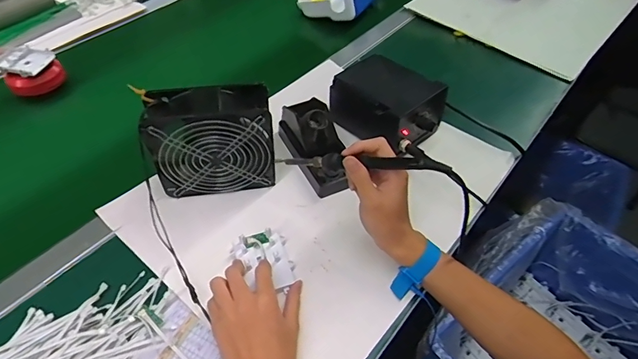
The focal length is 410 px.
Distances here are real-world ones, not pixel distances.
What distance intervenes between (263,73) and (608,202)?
1013mm

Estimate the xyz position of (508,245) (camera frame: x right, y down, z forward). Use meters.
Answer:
(0.334, 0.117, 0.730)

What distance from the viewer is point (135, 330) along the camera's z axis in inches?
17.40

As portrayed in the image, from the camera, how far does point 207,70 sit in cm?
102.2

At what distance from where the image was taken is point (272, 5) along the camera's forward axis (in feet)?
2.94

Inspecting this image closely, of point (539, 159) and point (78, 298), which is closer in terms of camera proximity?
point (78, 298)

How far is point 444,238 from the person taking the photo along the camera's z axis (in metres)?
0.64

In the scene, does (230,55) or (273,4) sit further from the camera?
(230,55)

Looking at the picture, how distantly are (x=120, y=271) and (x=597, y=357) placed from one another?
0.82 m

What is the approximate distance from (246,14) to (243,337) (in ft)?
2.45

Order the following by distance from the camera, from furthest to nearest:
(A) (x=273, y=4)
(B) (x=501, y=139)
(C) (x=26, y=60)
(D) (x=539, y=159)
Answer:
(D) (x=539, y=159)
(A) (x=273, y=4)
(C) (x=26, y=60)
(B) (x=501, y=139)

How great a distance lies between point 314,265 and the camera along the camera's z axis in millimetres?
518

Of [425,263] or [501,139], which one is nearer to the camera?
[425,263]

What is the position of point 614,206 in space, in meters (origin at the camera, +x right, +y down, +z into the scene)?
(0.845, 0.076, 1.186)

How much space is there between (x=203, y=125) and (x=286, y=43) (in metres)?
0.51

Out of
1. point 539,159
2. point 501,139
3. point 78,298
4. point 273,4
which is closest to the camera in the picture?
point 78,298

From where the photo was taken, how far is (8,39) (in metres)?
0.82

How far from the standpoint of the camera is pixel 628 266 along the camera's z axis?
2.221ft

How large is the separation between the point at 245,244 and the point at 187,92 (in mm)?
199

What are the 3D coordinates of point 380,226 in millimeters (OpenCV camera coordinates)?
(70, 54, 470)

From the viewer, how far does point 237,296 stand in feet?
1.43

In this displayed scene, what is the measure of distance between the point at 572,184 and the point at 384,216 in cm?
95.0

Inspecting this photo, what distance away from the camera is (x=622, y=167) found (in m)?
1.09
